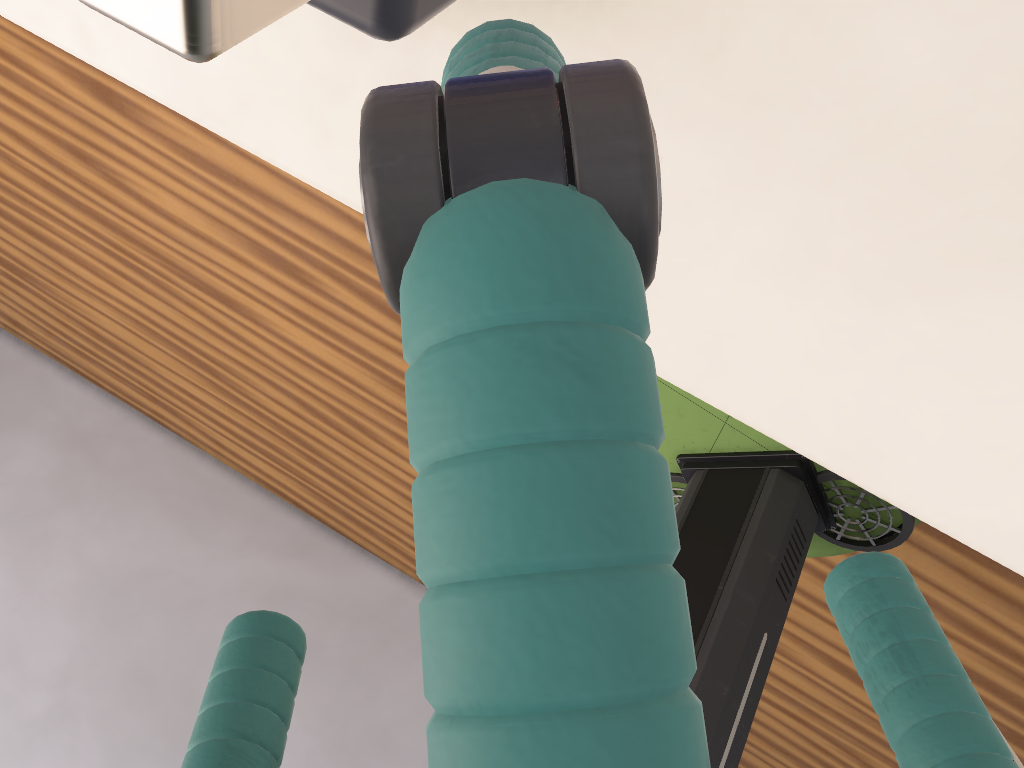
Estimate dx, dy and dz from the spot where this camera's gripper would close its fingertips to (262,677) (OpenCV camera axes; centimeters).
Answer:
(-4.4, 3.2, 0.3)

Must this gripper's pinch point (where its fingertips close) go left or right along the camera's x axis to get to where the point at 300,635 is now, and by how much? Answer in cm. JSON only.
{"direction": "left", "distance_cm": 4.0}

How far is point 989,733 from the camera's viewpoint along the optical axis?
0.115 m

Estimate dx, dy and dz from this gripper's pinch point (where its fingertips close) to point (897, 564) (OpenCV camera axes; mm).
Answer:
(56, 16, 8)

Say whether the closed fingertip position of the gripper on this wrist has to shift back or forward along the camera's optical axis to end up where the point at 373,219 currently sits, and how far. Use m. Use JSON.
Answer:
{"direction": "back", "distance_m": 0.085}

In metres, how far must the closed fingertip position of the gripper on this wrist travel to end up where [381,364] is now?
1.627

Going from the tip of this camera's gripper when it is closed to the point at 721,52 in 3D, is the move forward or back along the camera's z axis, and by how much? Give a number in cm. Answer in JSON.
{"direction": "forward", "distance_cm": 10.0}

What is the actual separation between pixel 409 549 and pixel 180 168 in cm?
104.8

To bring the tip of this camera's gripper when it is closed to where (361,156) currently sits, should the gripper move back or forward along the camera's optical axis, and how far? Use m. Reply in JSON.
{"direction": "back", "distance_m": 0.084}

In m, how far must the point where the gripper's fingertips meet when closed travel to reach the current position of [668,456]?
1.043

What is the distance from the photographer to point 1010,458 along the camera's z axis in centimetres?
27.2

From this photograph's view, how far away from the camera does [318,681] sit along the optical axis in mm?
2074

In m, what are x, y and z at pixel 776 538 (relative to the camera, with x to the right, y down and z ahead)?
(0.295, 0.172, 0.982)

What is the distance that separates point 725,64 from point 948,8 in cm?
5.4

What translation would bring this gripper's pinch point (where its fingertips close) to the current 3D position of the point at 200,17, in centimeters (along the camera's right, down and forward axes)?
(-6.1, -7.9, 2.7)

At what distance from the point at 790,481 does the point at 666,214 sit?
0.830 meters

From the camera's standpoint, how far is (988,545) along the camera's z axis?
298mm

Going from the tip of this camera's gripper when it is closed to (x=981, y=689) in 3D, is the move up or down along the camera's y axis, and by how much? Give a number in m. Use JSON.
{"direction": "down", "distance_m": 0.519}

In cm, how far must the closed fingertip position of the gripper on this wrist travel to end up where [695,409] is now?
96.8

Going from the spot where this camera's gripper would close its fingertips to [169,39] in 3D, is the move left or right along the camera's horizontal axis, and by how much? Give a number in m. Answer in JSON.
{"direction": "left", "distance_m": 0.069}
